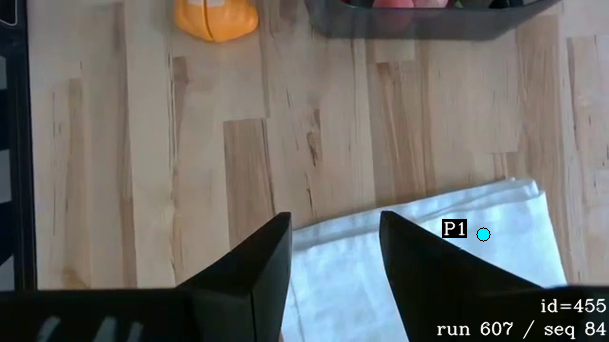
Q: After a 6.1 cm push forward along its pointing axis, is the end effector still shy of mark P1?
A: yep
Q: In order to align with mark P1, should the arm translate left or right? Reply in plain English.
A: Right.
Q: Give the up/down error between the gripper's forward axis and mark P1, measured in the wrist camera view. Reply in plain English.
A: Should be 8.2 cm down.
